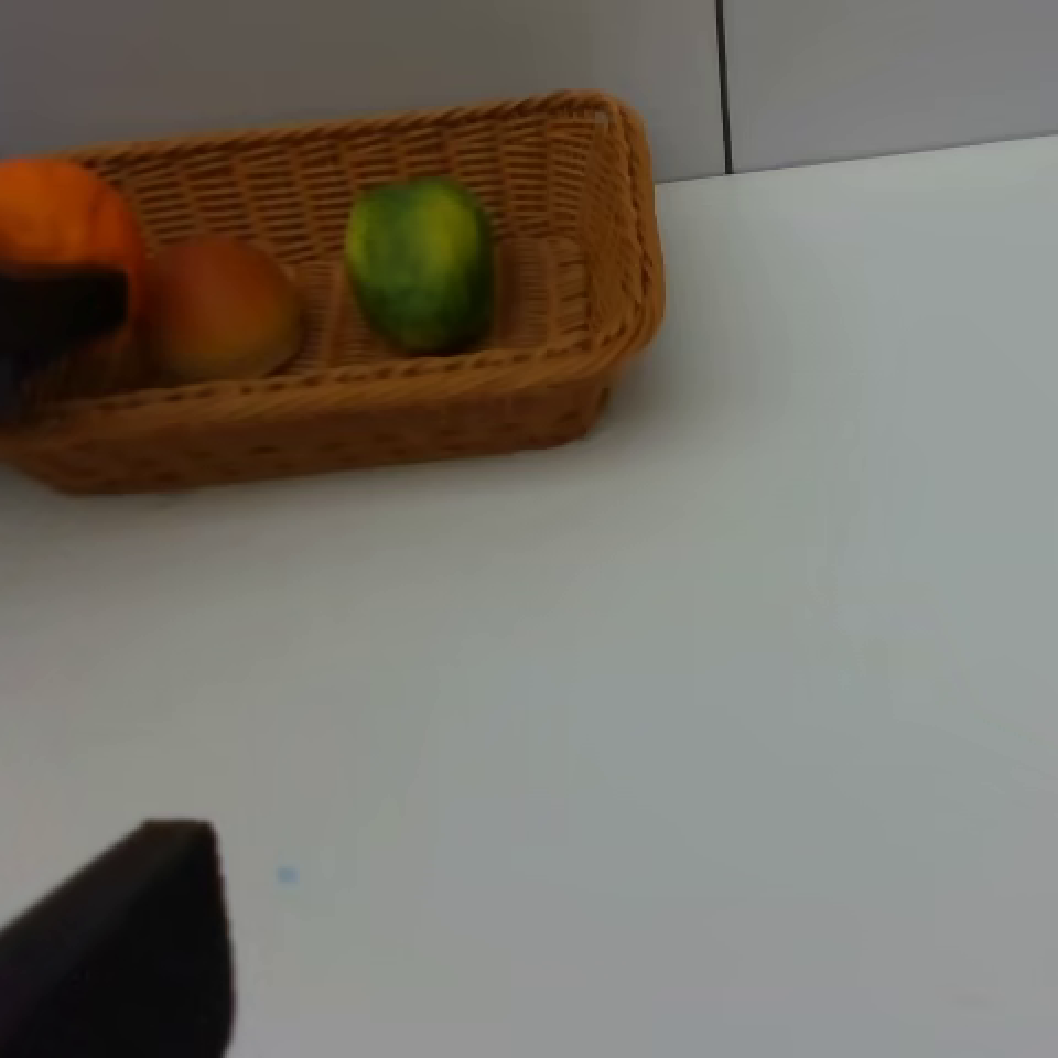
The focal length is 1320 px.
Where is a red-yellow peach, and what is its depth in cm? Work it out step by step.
Pixel: (223, 305)
Endpoints: (155, 309), (300, 309)
Apparent size = 300 - 155 = 145 px
Physical size ≈ 5.9 cm
Depth = focal length × physical size / apparent size = 1320 × 5.9 / 145 = 53.7 cm
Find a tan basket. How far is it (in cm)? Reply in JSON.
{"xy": [589, 245], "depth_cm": 61.3}
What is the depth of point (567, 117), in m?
0.615
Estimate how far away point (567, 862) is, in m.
0.418
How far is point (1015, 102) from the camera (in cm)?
66.6
